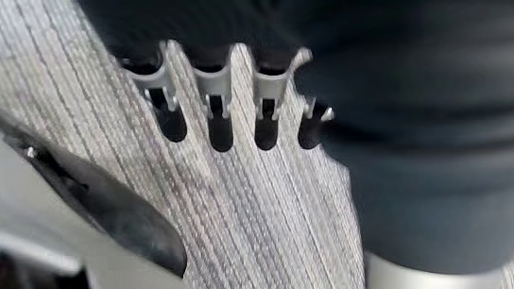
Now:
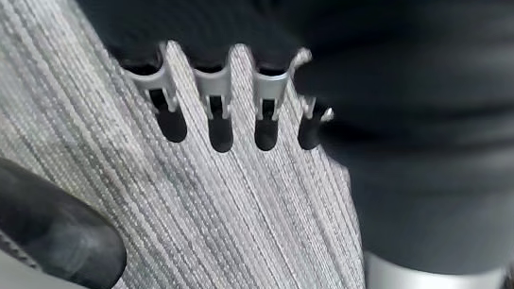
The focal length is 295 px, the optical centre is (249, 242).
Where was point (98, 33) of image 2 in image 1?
on the gripper
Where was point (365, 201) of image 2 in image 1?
on the gripper
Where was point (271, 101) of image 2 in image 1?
on the gripper
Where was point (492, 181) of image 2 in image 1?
on the gripper
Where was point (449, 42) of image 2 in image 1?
on the gripper
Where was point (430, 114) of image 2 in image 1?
on the gripper
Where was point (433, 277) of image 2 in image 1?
on the gripper
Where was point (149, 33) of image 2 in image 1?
on the gripper
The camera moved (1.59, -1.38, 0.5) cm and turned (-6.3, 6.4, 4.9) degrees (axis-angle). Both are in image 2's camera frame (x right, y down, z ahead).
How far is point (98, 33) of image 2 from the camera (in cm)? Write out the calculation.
In image 1: it moves with the camera, so can't triangulate
Depth by eye: about 8.2 cm
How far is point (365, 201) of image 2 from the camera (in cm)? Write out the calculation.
In image 1: it moves with the camera, so can't triangulate
Depth by eye: about 6.3 cm
